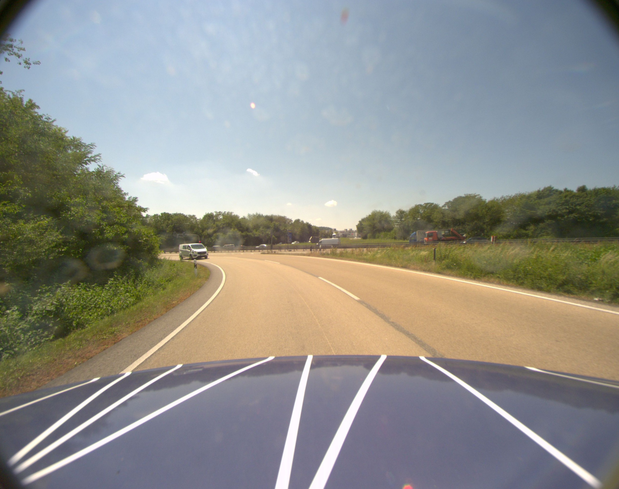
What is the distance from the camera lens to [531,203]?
55.6 m

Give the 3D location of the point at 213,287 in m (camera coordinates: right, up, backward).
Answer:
(-4.23, -1.77, -9.42)

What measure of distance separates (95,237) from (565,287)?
14.3 metres

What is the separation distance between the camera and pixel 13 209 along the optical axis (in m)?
6.43

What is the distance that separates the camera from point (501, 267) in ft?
23.7

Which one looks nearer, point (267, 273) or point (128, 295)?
point (128, 295)

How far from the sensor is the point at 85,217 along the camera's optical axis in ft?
26.8

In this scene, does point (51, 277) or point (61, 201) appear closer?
point (51, 277)

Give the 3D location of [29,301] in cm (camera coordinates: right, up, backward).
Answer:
(-744, -143, -575)

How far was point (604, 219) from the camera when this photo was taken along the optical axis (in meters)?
48.9

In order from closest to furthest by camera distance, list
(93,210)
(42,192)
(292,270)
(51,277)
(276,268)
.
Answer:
(51,277)
(42,192)
(93,210)
(292,270)
(276,268)

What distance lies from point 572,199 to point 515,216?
10.3 metres

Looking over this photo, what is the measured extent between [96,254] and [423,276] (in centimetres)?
1328

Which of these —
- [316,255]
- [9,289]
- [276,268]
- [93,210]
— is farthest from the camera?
[316,255]

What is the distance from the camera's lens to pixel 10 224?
6.34 m

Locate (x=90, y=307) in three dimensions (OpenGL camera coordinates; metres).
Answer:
(-6.37, -1.75, -6.29)

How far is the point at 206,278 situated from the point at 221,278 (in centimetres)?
80

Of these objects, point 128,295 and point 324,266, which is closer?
point 128,295

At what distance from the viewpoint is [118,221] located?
397 inches

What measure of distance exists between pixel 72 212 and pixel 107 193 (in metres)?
2.75

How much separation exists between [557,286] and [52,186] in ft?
55.2

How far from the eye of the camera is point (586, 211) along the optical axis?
48386 millimetres

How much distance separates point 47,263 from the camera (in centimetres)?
593
